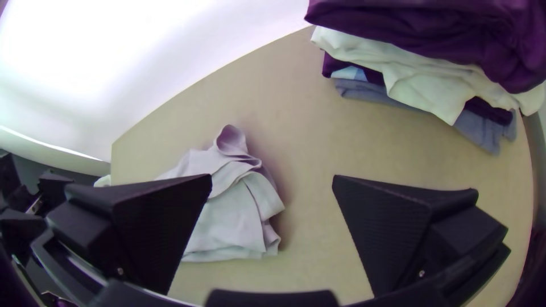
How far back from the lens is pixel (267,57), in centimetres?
around 35.6 centimetres

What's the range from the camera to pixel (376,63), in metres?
around 0.205 metres

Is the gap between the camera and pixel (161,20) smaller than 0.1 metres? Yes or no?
no

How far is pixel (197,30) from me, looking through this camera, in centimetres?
around 37.4 centimetres

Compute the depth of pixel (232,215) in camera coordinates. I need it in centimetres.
around 27.4 centimetres

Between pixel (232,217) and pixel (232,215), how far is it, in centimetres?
around 0.4 centimetres

